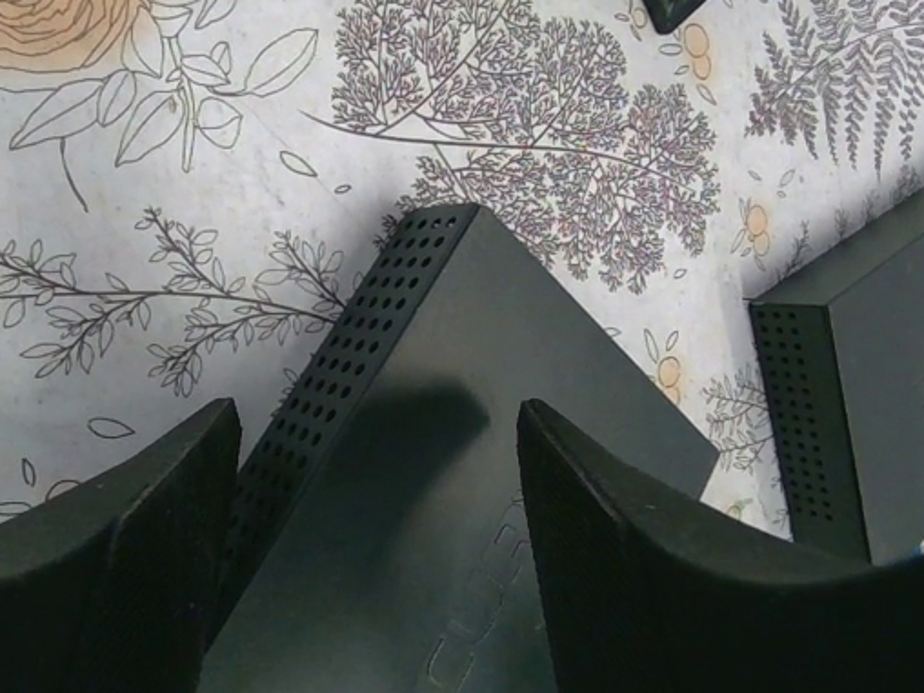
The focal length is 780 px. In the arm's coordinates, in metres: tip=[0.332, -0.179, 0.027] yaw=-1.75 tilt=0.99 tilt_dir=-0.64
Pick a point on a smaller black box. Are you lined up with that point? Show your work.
Smaller black box: pixel (904, 337)
Spot straight below the gripper: (379, 406)
Offset right in the picture ≈ 0.192 m
Offset up in the picture ≈ 0.006 m
Picture right, in the arm's axes = (cos(yaw), sin(yaw)) = (cos(-1.75), sin(-1.75)) = (-0.178, -0.984)
Picture up, in the arm's axes = (-sin(yaw), cos(yaw)) = (0.984, -0.178)
Move = offset right × picture right + offset up × picture up = 0.192 × (-0.178, -0.984) + 0.006 × (0.984, -0.178) = (-0.028, -0.190) m
New position = tip + move = (0.332, -0.179) + (-0.028, -0.190) = (0.304, -0.369) m
Length of the move = √((-0.028)² + (-0.190)²) = 0.192 m
Lined up (within 0.02 m)? 0.192 ≥ 0.02, so no
